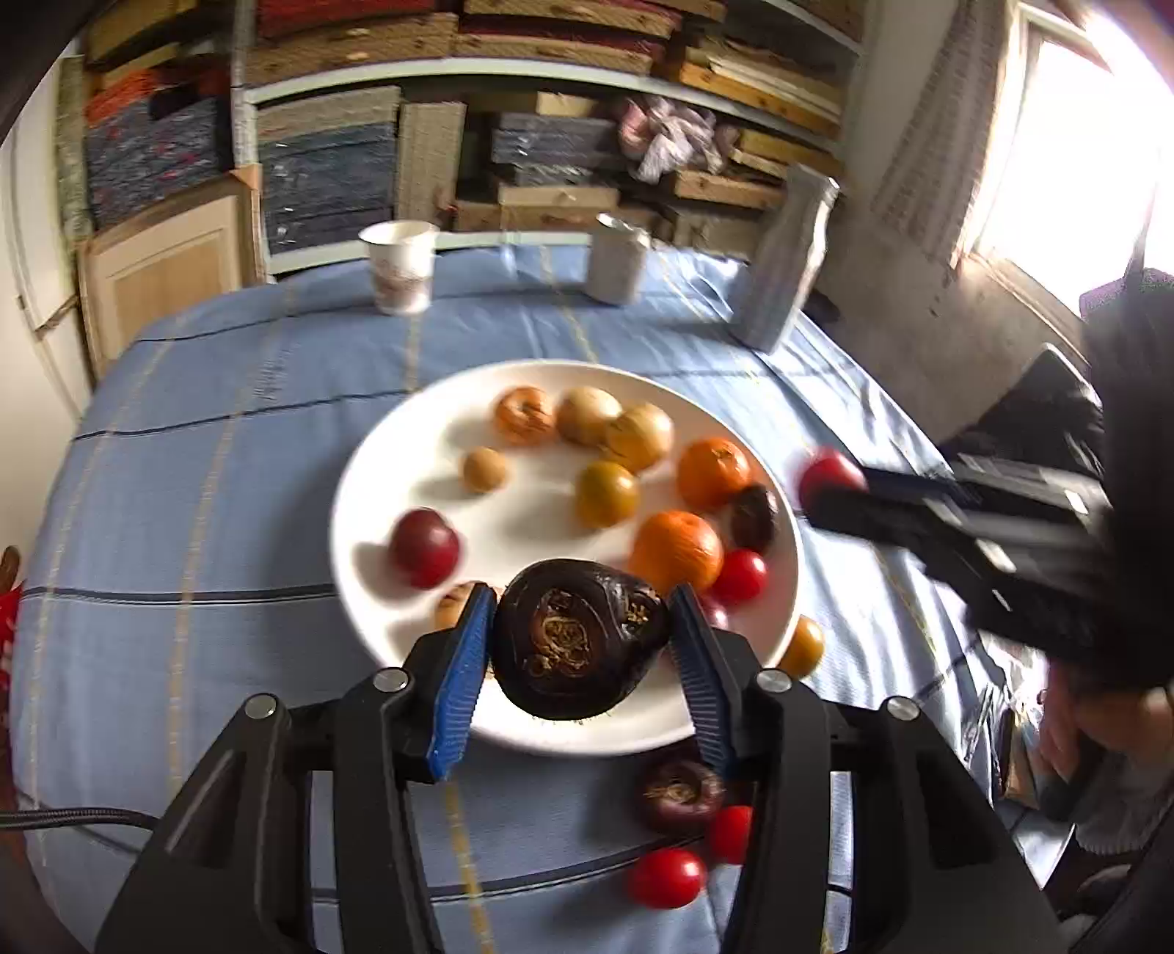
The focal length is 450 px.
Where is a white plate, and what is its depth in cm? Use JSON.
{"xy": [368, 505], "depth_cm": 22.2}
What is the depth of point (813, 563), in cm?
27.6
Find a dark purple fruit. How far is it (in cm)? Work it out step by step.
Location: (574, 639)
Opposite edges: (493, 622), (653, 662)
Size in the image = sqrt((653 - 493)^2 + (662 - 622)^2) = 165 px
Real size ≈ 4.1 cm
Distance = focal length * real size / size in the image = 450 * 4.1 / 165 = 11.2 cm
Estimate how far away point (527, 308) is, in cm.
43.6
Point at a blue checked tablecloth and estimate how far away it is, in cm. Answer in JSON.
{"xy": [220, 454], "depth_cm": 25.7}
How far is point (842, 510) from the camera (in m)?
0.124
